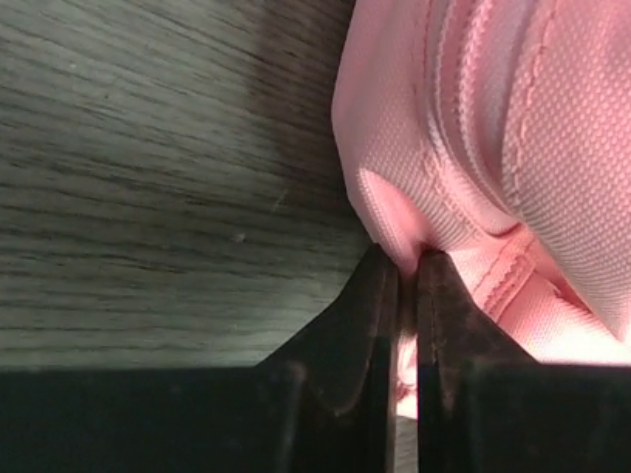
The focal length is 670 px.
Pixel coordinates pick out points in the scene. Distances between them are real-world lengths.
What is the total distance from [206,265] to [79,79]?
43mm

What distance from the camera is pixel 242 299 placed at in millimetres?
140

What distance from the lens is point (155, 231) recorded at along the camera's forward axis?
0.397 feet

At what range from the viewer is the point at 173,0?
0.108 m

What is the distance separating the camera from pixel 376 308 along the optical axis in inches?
4.26

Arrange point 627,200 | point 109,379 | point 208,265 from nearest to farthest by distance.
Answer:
point 109,379 < point 627,200 < point 208,265

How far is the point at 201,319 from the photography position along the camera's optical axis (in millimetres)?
135

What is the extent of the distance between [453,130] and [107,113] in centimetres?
5.6

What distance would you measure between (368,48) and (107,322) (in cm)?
6.6

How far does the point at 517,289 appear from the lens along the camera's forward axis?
0.149 metres

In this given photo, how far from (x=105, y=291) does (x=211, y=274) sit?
2.0cm

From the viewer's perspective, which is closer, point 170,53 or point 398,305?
point 170,53

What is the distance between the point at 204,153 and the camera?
12.2cm

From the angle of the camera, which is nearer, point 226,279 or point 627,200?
point 627,200

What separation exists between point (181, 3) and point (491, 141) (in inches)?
2.16

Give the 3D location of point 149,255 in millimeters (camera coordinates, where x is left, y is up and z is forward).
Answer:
(28, -3, 122)

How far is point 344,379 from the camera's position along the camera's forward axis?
80 millimetres

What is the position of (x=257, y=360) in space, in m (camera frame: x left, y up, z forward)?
(0.012, -0.026, 0.150)

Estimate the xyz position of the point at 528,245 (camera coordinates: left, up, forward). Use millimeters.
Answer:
(-48, -2, 145)

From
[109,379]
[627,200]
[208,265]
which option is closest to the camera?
[109,379]

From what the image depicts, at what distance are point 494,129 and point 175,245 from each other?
0.060 metres

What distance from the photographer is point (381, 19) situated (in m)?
0.118
